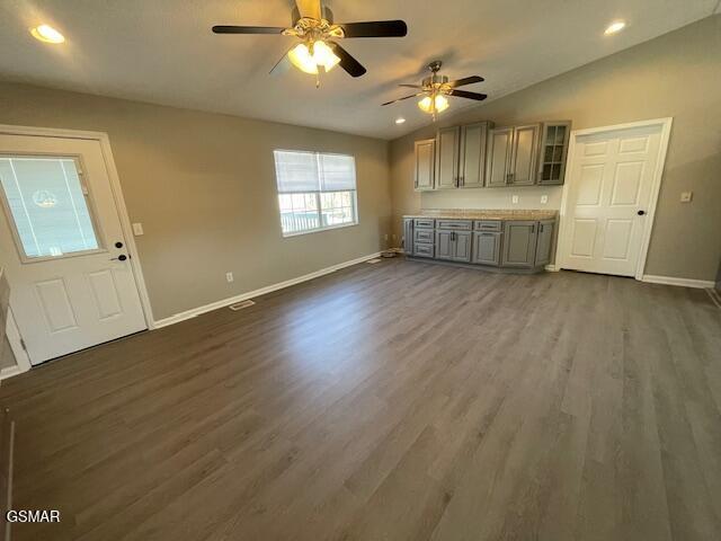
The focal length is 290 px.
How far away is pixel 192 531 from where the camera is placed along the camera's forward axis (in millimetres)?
1265

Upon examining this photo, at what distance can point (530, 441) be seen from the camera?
1.65 meters

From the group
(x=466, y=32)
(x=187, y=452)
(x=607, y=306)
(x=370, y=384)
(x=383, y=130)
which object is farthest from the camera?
(x=383, y=130)

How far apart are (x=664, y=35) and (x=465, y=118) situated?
8.17ft

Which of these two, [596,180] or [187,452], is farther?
[596,180]

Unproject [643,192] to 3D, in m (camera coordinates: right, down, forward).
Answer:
(3.93, -1.08, 3.96)

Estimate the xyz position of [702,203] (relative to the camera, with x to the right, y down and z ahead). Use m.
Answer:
(4.30, -0.84, 3.60)

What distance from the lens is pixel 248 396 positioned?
2129mm

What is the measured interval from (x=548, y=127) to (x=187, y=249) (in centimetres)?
533

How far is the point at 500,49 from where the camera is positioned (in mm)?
3279

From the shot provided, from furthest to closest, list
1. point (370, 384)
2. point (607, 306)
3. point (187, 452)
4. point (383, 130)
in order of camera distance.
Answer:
point (383, 130), point (607, 306), point (370, 384), point (187, 452)

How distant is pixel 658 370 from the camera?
7.22 feet

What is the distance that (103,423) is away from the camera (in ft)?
6.40

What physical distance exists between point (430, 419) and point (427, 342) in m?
0.98

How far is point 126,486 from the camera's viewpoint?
1.50 m

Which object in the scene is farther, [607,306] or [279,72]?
[607,306]

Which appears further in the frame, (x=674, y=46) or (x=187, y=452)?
(x=674, y=46)

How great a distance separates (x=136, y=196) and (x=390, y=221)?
4842mm

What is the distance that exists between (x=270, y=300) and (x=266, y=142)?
7.45ft

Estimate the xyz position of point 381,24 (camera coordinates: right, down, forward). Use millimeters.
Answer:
(127, -1497, 1740)

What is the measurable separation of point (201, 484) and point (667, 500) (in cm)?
224

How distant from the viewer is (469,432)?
1726 millimetres

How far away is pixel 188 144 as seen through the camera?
336 cm
